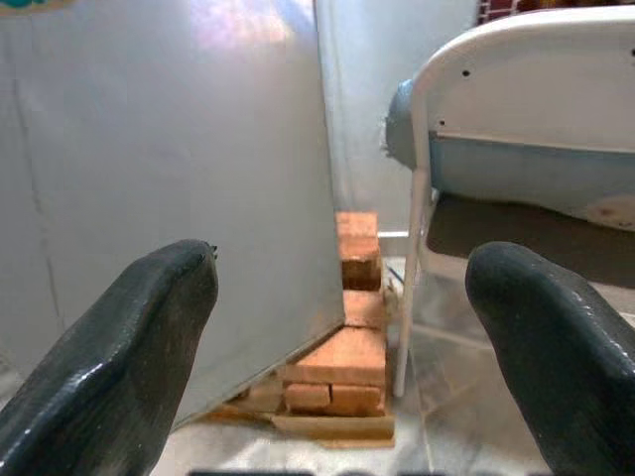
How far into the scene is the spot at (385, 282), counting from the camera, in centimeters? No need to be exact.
111 cm

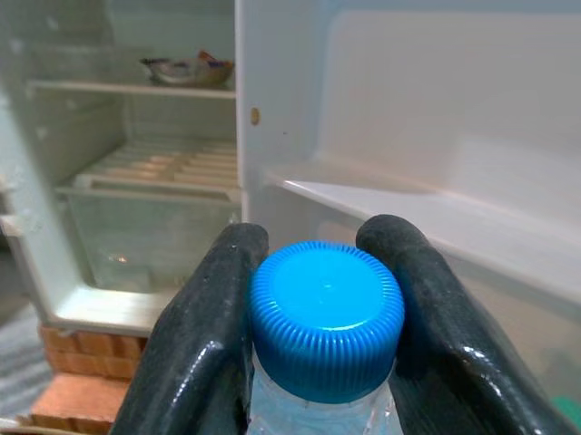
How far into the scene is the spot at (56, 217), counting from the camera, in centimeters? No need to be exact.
64 cm

